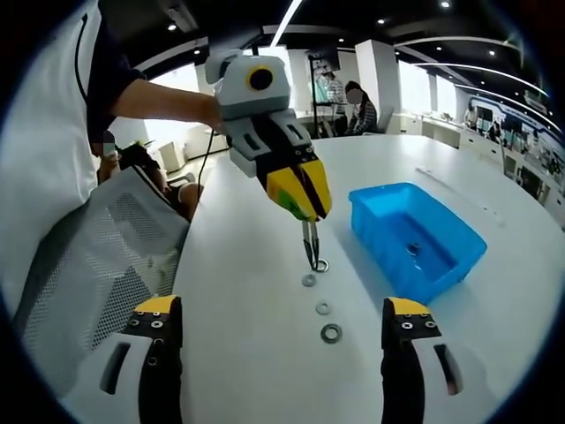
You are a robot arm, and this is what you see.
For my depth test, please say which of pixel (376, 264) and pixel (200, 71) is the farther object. Pixel (200, 71)
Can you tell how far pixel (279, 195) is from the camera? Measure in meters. ~0.15 m
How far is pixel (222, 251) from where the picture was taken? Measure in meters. ~0.25 m
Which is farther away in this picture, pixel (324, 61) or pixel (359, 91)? Pixel (359, 91)
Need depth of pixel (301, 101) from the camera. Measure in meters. ~3.54 m
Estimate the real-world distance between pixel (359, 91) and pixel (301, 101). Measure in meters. ~2.28 m
